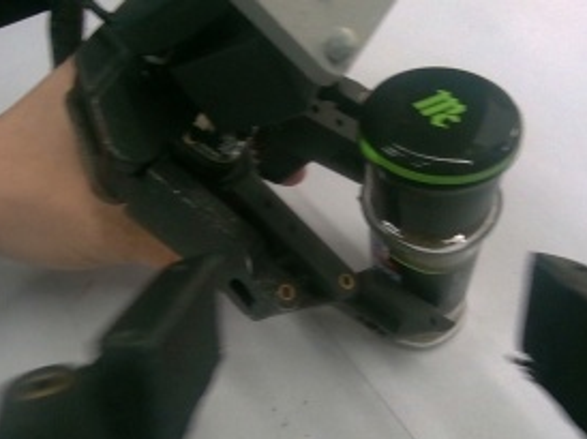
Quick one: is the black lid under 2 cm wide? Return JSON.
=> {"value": false}
